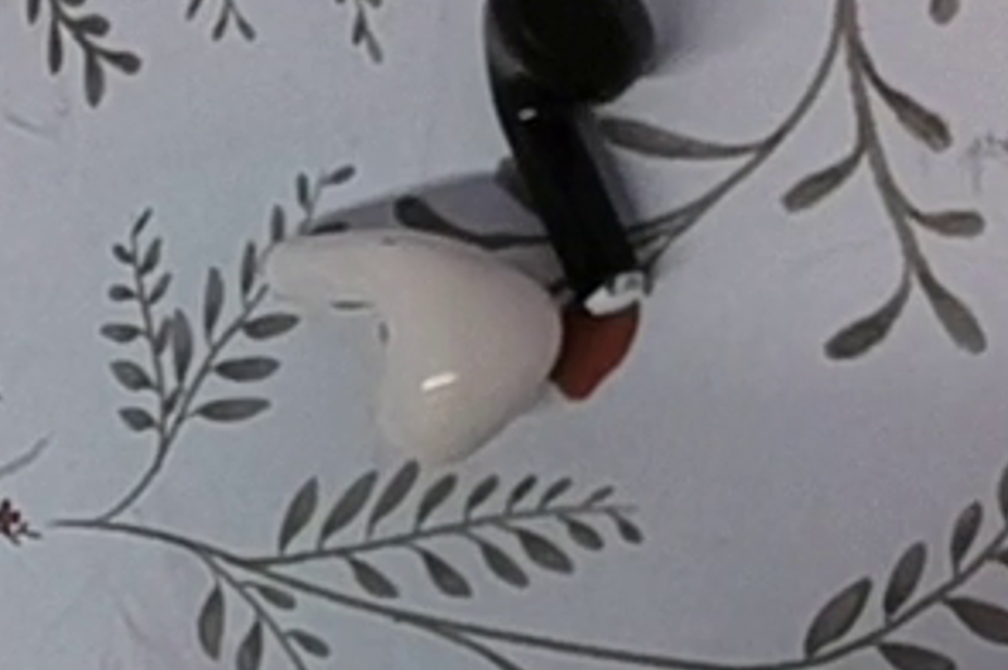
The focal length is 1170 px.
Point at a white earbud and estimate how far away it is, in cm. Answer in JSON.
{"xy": [466, 323], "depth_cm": 9.2}
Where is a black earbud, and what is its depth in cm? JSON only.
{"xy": [565, 15], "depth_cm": 8.7}
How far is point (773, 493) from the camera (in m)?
0.095
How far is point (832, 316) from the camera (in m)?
0.093
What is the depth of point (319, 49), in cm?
11.1
